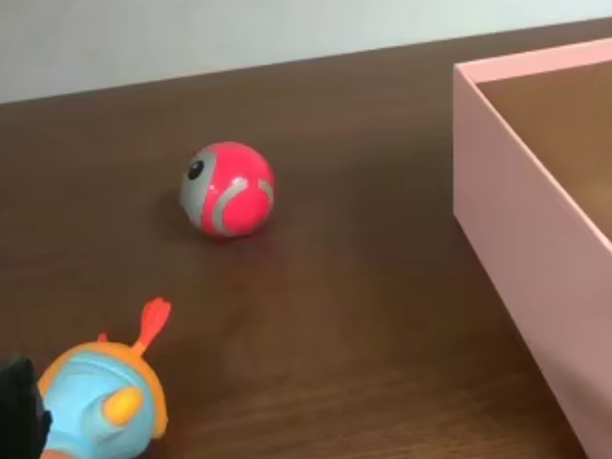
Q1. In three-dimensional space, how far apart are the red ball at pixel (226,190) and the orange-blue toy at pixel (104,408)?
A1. Somewhere around 15.5 cm.

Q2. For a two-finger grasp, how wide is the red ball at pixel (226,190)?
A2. Close to 5.8 cm.

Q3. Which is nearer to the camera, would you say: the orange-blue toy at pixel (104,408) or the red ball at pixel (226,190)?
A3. The orange-blue toy.

